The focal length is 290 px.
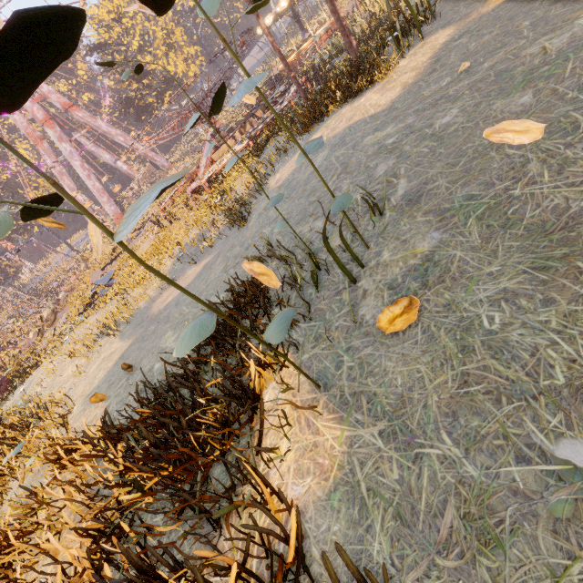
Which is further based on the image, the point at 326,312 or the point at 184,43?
the point at 184,43

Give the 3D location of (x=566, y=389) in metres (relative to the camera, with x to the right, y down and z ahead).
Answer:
(1.31, 0.47, 1.39)

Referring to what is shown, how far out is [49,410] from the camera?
6398 mm

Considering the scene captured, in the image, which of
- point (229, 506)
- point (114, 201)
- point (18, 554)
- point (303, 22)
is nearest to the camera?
point (229, 506)

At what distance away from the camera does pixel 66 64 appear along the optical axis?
5875 cm

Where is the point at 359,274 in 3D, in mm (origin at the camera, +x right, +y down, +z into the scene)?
(663, -165, 2846)

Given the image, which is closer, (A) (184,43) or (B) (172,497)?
(B) (172,497)

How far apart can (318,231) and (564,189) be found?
7.35 ft

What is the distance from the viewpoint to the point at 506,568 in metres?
1.16

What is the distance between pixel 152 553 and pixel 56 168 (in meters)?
59.8

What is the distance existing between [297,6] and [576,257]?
39.2 meters

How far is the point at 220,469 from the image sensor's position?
93.6 inches

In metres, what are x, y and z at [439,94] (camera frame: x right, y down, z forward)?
(2.26, -3.00, 4.44)

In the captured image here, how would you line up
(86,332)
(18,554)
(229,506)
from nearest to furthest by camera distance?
1. (229,506)
2. (18,554)
3. (86,332)

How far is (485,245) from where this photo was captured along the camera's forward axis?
217 cm

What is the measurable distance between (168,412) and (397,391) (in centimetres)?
198

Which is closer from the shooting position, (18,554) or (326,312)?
(326,312)

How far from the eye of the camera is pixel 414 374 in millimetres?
1880

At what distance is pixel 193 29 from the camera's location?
51.1 meters

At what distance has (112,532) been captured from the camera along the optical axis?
97.2 inches

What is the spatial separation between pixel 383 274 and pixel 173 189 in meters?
22.4

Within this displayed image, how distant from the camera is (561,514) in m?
1.16

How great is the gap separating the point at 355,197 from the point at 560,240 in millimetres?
2459
